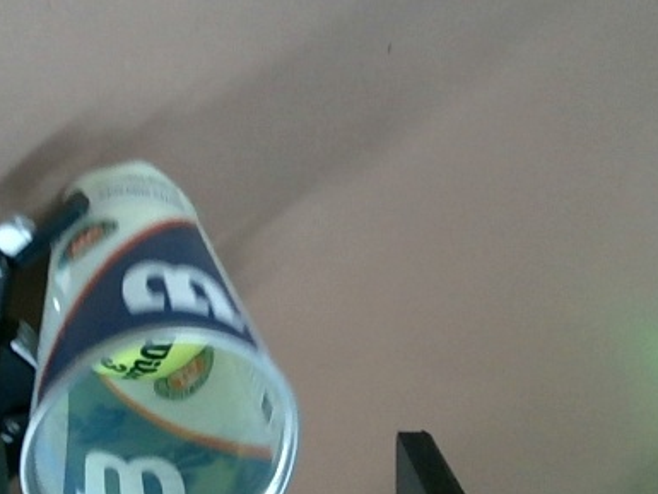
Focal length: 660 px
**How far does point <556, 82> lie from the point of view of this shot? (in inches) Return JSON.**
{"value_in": 16.6}

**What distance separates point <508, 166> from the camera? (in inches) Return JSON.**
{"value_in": 17.1}

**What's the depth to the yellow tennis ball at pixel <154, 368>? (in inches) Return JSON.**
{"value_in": 8.9}

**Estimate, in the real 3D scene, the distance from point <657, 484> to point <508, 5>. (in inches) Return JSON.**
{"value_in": 17.6}

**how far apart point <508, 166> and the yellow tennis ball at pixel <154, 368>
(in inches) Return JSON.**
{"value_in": 11.2}

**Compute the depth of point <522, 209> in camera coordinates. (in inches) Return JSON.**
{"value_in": 17.7}

